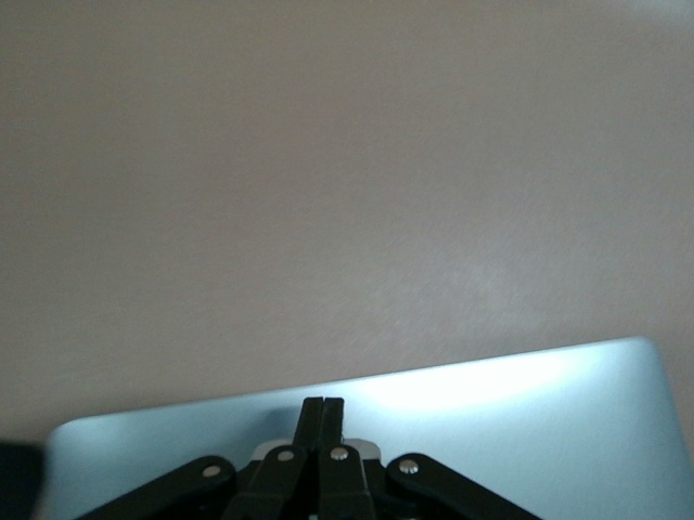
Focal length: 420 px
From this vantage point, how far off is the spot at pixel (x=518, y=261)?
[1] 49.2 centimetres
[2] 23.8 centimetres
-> 2
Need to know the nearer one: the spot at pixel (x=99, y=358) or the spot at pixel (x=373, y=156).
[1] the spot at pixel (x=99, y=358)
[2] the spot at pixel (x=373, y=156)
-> 1
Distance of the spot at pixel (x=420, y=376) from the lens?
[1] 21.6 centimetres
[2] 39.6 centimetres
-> 1
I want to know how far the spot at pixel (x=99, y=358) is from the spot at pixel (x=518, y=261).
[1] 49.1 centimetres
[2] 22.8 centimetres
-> 2
